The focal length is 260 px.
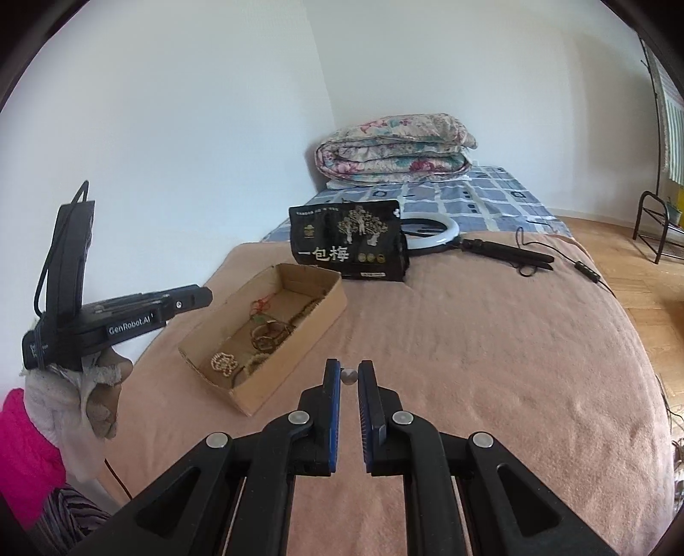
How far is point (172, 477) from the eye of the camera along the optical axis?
44mm

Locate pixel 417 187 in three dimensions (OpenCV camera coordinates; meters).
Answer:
(0.312, -0.469, 1.027)

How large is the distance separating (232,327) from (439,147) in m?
1.08

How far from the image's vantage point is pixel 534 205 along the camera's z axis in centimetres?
73.2

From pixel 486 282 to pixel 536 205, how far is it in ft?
2.02

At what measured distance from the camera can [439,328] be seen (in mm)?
375

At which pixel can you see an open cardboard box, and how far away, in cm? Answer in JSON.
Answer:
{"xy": [325, 312], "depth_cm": 40.2}

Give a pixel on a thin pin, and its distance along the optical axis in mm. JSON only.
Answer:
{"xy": [349, 376], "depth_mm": 129}

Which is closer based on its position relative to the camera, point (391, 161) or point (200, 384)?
point (200, 384)

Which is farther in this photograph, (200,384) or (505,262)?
(505,262)

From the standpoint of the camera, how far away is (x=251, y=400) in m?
0.31

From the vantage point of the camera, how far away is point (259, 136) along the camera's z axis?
0.81m

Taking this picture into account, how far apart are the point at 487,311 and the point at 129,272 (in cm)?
71.6

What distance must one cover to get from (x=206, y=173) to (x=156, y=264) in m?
0.30

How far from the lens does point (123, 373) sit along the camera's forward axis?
0.493ft

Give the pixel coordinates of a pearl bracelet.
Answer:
[223, 362]

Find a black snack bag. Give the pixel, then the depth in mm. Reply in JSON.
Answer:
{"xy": [347, 242], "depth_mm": 502}

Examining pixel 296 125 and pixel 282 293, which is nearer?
pixel 282 293

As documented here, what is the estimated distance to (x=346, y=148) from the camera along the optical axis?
1.08 metres

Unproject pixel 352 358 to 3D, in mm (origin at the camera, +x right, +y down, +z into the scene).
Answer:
(12, 87, 365)

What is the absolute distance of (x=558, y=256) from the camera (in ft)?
1.45
